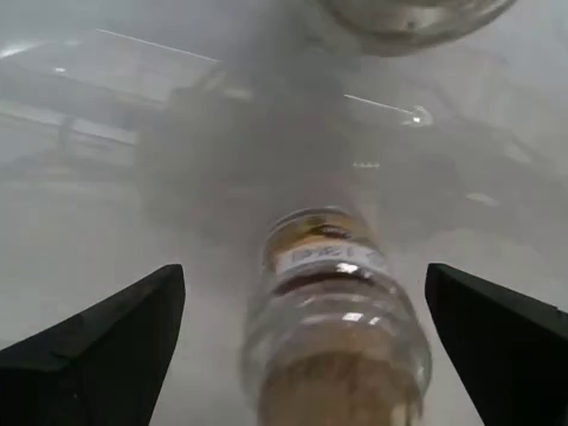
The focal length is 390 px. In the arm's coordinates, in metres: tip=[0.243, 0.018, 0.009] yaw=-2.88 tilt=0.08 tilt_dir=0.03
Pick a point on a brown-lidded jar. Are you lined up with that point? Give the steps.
Brown-lidded jar: at (335, 310)
Where the gripper would land: (310, 279)
Gap right in the picture ≈ 0.003 m
Gap up in the picture ≈ 0.013 m (as if seen from straight overhead; perspective puts the point's pixel below the landing spot)
Picture right, in the arm's axes = (cos(yaw), sin(yaw)) = (cos(-2.88), sin(-2.88)) = (-0.966, -0.259)
Picture up, in the arm's axes = (-sin(yaw), cos(yaw)) = (0.259, -0.966)
Move = gap right · picture right + gap up · picture up = 0.003 · (-0.966, -0.259) + 0.013 · (0.259, -0.966) = (0.000, -0.013) m
Target = tip + move = (0.243, 0.018) + (0.000, -0.013) = (0.243, 0.005) m
Length of the move = √(0.000² + (-0.013)²) = 0.013 m
Lined up (within 0.02 m)? 0.013 < 0.02, so yes
